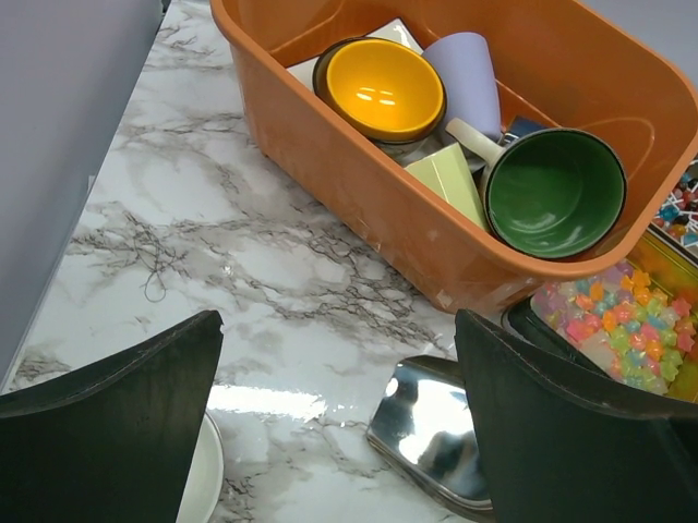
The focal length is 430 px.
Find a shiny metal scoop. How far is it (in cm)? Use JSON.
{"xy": [420, 429], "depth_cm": 37.6}
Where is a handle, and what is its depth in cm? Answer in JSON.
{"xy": [473, 141], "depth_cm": 34.8}
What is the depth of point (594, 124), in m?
0.439
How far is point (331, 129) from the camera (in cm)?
29.8
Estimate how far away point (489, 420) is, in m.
0.112
